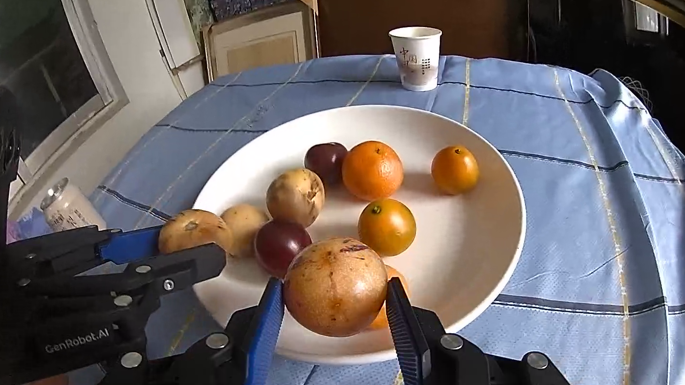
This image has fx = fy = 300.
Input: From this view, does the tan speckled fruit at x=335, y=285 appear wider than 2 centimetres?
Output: yes
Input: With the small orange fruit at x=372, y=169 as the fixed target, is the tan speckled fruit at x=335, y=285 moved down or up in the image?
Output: up
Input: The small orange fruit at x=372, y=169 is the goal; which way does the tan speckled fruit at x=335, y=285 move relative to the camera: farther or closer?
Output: farther
